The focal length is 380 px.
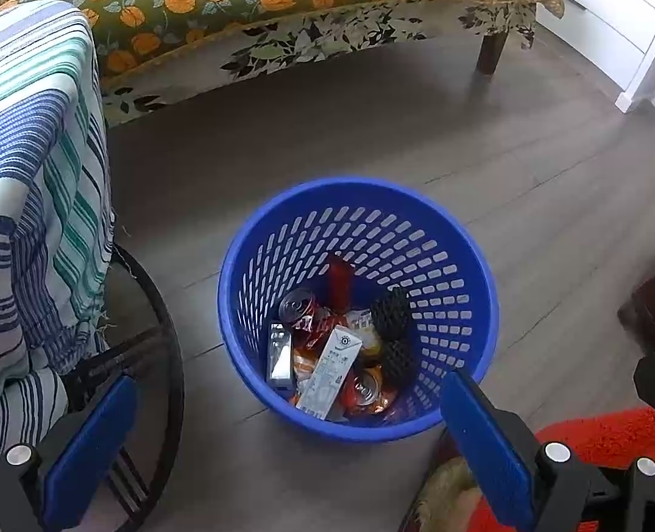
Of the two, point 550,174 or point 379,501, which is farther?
point 550,174

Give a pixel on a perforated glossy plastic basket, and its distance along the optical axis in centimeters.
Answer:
(468, 256), 35.7 centimeters

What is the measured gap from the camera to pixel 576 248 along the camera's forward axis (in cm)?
70.9

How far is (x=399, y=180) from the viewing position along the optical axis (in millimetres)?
737

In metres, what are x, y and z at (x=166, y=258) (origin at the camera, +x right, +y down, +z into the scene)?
(-0.277, -0.015, 0.605)

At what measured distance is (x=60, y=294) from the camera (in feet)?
0.664

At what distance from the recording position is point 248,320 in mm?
395

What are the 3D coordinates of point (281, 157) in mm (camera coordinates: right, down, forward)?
(-91, -222, 739)

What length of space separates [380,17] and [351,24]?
72 mm

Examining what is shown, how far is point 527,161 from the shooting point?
82.8 cm

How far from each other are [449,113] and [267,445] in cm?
86.4

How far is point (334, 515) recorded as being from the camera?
1.476ft

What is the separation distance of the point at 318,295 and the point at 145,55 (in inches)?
16.78

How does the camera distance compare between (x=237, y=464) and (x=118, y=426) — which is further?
(x=237, y=464)

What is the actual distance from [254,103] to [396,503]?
86.3 cm

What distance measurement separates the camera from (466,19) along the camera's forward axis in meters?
0.737

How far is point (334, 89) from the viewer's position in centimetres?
87.2

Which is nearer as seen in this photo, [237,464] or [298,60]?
[237,464]
